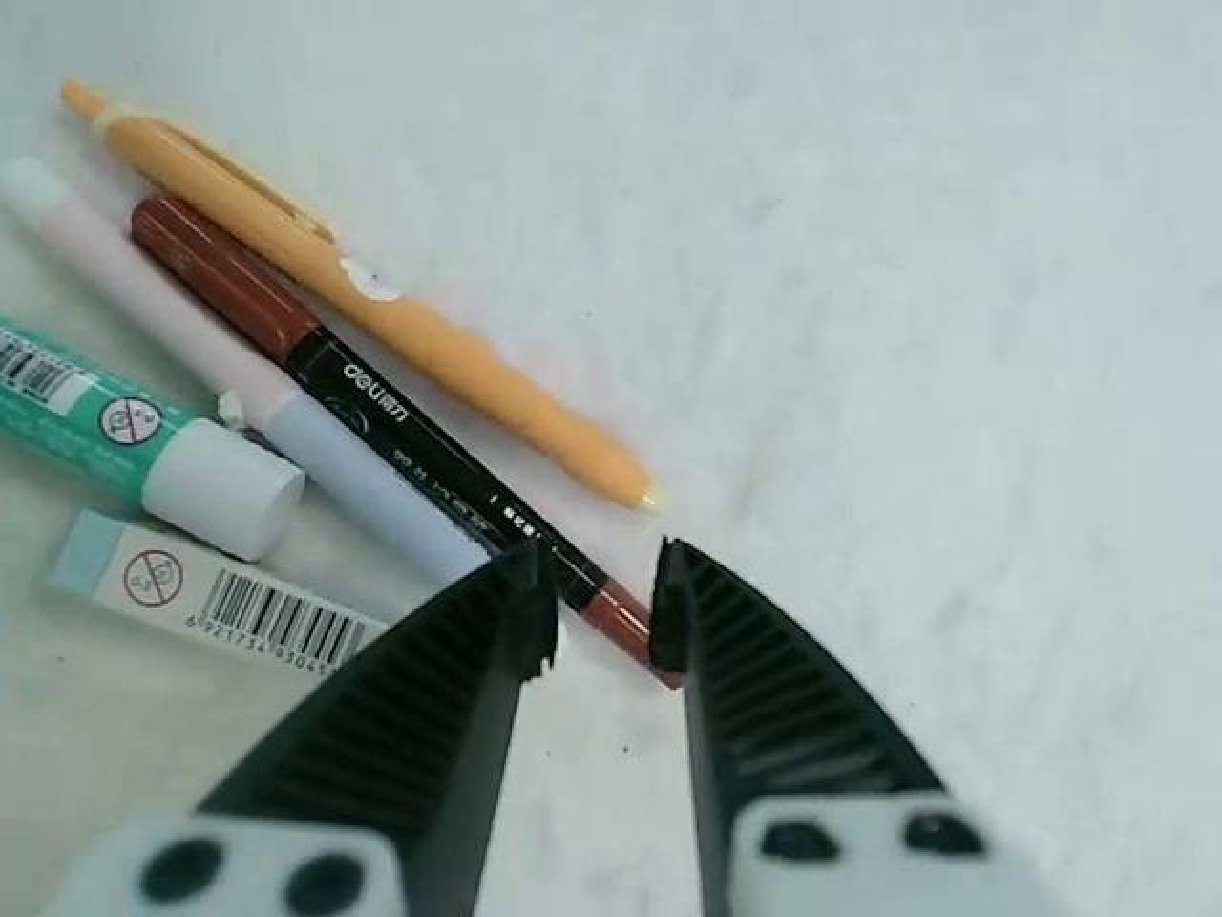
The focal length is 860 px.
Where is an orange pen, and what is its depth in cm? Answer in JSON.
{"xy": [176, 161], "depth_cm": 18.3}
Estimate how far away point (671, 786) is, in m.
0.191
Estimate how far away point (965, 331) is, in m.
0.211
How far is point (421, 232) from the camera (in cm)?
19.8
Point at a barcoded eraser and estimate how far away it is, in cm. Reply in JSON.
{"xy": [146, 574], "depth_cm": 17.0}
